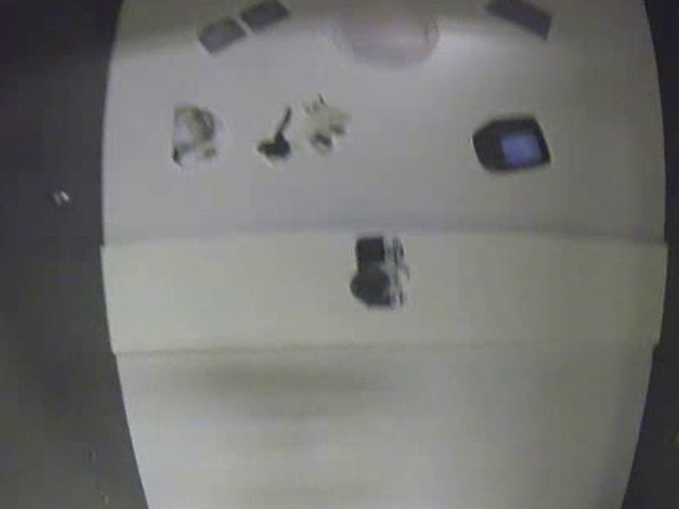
- How far off is point <275, 141> from whoever took this picture?
- About 31.1 cm
- i need the depth for the back panel at <380, 120>
- About 31.2 cm
- I want to know how far the open white cabinet at <380, 427> is from the camera.
- About 30.6 cm
- Find the depth of point <584, 451>.
- About 30.6 cm
- How far is the open white cabinet at <380, 427> from the back panel at <380, 120>?
- About 21.4 cm
- How far is point <639, 186> from me, looking through this camera?
- About 30.8 cm
- Distance of point <238, 230> from the lens?
- About 30.9 cm
